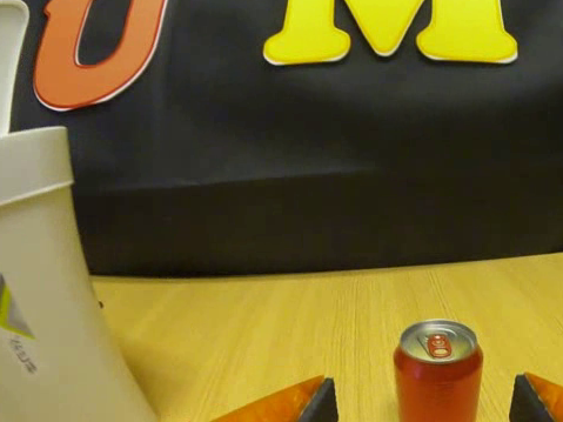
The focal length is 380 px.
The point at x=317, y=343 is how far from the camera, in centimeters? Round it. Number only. 41
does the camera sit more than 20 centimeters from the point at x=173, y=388 Yes
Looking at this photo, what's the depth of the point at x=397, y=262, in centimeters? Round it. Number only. 56
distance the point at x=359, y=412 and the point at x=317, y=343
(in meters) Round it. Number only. 0.13
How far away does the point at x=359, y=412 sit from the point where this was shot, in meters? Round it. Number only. 0.28
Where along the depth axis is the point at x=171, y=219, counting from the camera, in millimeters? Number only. 588
